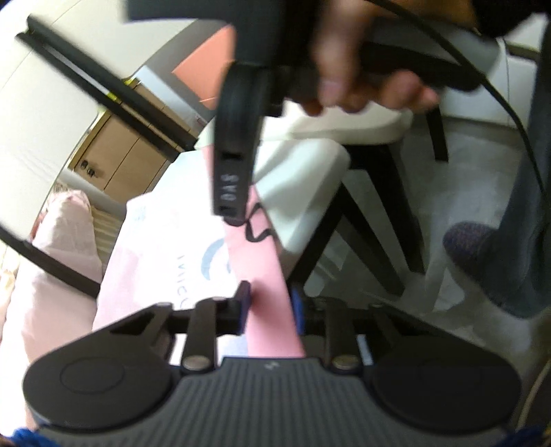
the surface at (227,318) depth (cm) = 9.9
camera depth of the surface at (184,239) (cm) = 26.7
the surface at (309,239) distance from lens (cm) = 19.5
